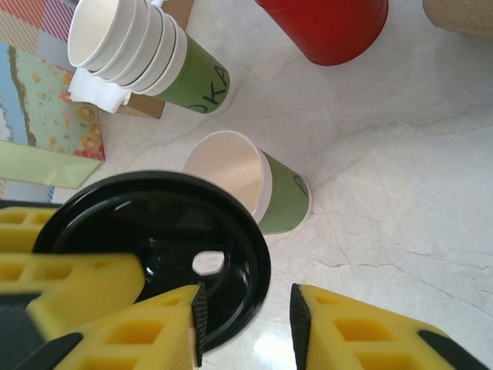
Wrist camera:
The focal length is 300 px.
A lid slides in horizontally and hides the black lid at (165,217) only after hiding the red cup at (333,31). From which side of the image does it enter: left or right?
right
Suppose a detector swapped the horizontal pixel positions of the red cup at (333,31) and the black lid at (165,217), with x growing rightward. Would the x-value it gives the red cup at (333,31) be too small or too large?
too small
